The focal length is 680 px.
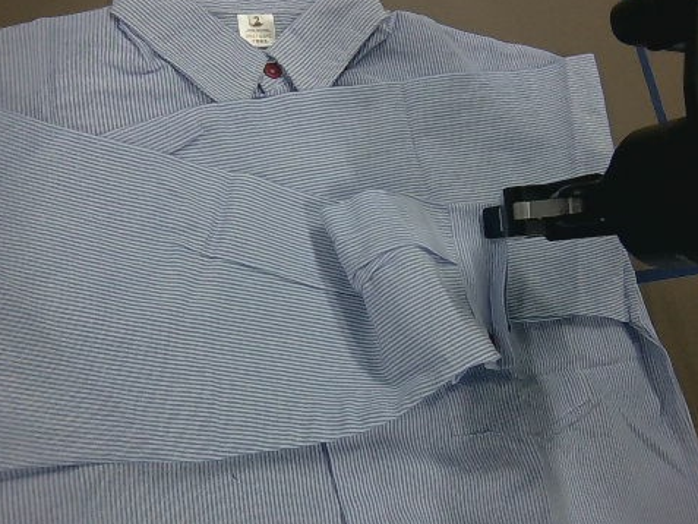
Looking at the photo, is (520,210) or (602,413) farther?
(602,413)

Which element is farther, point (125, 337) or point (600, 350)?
point (600, 350)

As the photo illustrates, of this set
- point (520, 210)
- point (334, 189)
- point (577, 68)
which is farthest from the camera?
point (577, 68)

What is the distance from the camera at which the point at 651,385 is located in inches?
19.89

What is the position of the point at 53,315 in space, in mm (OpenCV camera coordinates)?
(-167, 30, 387)

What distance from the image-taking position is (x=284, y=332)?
42.6 cm

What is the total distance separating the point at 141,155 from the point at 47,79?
2.94 inches

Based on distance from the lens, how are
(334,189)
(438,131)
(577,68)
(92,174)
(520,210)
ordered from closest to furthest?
(520,210) → (92,174) → (334,189) → (438,131) → (577,68)

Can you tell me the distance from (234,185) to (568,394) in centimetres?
27.3

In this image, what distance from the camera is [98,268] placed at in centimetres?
40.3

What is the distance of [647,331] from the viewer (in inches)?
19.71

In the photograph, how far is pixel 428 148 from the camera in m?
0.499

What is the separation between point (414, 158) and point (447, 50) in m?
0.097

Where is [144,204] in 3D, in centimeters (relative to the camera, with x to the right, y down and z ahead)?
(-12.6, -3.6, 42.2)

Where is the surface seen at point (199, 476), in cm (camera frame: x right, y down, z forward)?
(-8.6, 12.3, 39.2)

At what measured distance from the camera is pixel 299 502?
1.331 ft

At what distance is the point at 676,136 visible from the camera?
297mm

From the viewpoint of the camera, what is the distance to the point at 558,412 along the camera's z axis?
0.473m

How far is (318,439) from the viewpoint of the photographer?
0.408m

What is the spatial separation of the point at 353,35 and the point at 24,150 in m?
0.234

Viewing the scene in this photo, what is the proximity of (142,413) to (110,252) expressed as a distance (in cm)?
9.8

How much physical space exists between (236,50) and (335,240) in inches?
6.03

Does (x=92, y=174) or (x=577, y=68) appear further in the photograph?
(x=577, y=68)
